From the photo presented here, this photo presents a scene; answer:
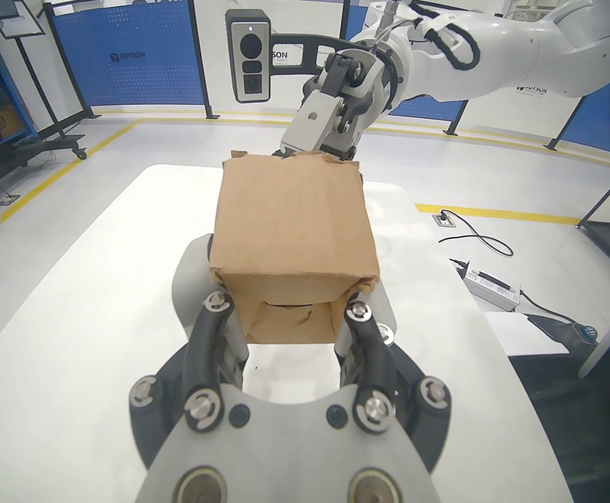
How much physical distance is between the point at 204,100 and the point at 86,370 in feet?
10.047

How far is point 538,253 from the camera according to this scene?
128.7cm

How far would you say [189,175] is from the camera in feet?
1.616

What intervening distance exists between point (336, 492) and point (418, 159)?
2599 mm

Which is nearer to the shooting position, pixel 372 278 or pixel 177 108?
pixel 372 278

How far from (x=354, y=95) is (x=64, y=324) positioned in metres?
0.371

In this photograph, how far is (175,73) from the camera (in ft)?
7.628

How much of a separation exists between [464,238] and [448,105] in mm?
2131

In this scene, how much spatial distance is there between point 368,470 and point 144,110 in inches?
141.47

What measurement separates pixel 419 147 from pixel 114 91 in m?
3.456

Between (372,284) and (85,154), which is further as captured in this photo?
(85,154)

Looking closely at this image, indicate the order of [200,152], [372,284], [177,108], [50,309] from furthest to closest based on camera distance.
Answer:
[177,108] → [200,152] → [50,309] → [372,284]

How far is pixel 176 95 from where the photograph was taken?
248.3 centimetres

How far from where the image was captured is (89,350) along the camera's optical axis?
22.9 centimetres

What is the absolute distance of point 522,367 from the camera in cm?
49.3

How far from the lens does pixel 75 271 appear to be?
29.6 centimetres

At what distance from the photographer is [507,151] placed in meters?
2.338

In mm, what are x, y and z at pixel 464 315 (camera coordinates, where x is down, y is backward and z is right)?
(81, -301, 236)

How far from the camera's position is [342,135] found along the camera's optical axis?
0.575 feet

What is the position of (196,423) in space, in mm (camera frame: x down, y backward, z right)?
(41, -54, -23)

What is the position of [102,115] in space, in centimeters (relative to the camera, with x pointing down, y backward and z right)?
(-174.7, -265.1, -234.1)

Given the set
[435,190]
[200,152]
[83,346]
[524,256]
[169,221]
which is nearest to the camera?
[83,346]

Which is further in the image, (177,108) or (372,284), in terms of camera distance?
(177,108)
